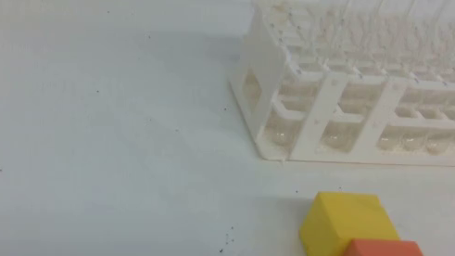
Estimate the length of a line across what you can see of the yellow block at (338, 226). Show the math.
Actual size: about 4.6 cm
Edges: (303, 245), (380, 204)
Size in pixels = sqrt((380 - 303)^2 + (245 - 204)^2) = 87 px
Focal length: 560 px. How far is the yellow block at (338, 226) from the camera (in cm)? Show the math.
Depth = focal length * actual size / size in pixels = 560 * 4.6 / 87 = 29.6 cm
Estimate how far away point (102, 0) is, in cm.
56.5
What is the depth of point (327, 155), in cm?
38.7
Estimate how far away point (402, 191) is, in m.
0.368
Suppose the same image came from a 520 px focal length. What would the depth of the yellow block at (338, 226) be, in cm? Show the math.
Depth = focal length * actual size / size in pixels = 520 * 4.6 / 87 = 27.5 cm
